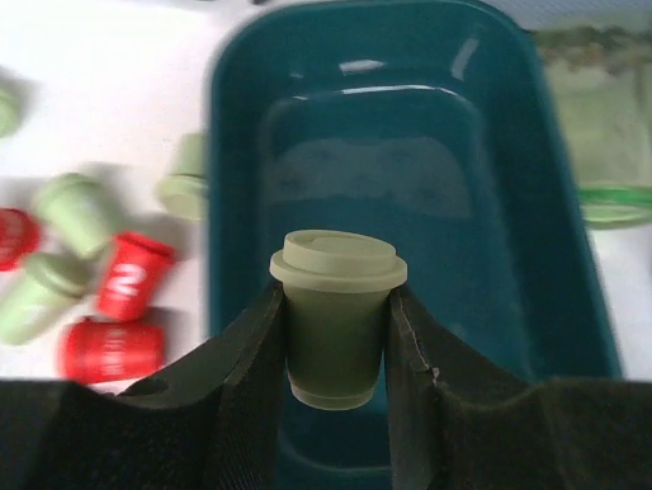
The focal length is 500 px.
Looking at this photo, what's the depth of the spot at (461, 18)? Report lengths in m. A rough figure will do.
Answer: 0.25 m
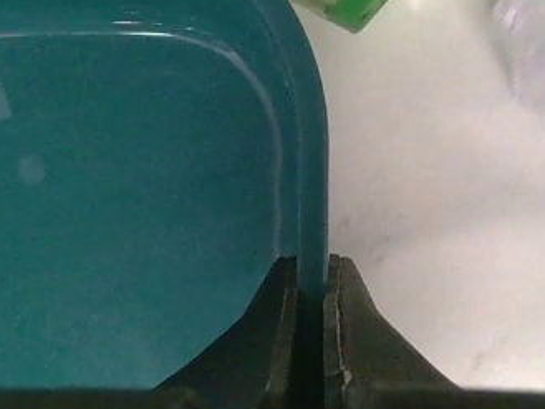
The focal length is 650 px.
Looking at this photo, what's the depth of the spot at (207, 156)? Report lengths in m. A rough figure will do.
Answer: 0.19 m
